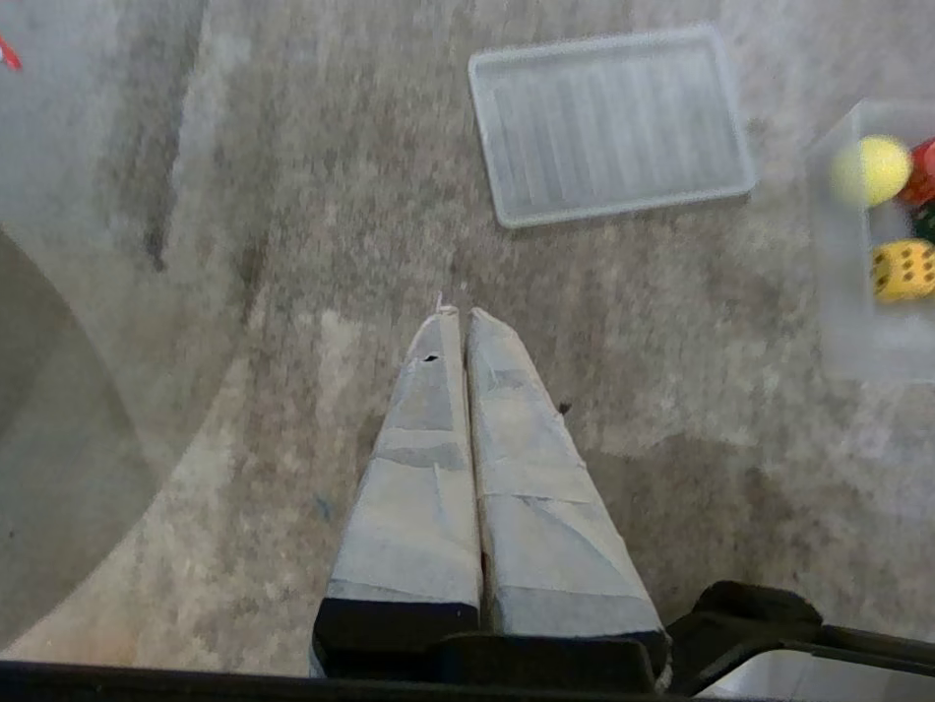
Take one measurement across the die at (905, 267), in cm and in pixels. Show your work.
Actual size ≈ 5.6 cm
Edges: (901, 241), (910, 299)
Apparent size = √((910 − 901)² + (299 − 241)²) = 59 px
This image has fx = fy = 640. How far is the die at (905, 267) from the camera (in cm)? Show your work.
Distance = focal length × actual size / apparent size = 640 × 5.6 / 59 = 60.7 cm
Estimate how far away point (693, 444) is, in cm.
62.1
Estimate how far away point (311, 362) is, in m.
0.61
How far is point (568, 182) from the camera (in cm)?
64.4
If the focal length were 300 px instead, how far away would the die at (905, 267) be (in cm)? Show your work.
Distance = focal length × actual size / apparent size = 300 × 5.6 / 59 = 28.5 cm
